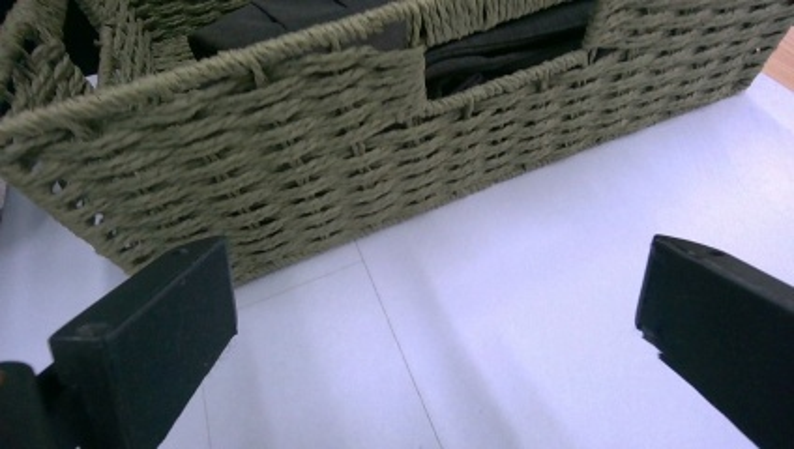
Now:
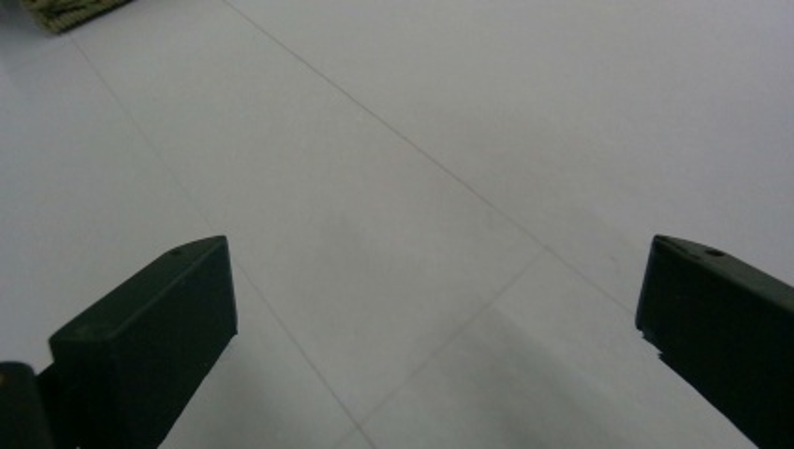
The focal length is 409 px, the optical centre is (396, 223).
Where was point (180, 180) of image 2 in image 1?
out of view
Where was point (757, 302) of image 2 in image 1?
on the gripper
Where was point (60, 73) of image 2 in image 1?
hidden
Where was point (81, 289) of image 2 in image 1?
out of view
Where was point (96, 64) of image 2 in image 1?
[209, 398]
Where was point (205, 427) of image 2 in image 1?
out of view
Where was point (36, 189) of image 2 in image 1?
out of view
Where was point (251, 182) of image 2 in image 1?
out of view
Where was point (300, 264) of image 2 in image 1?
out of view
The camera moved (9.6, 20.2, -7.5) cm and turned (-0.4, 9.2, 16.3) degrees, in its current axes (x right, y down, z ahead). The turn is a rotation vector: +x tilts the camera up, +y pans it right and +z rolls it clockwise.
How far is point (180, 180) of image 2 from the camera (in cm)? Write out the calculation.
Match in image 1: out of view, so can't triangulate
Estimated depth ≈ 19.1 cm
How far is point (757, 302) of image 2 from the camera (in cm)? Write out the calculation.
Match in image 1: it moves with the camera, so can't triangulate
Estimated depth ≈ 6.5 cm
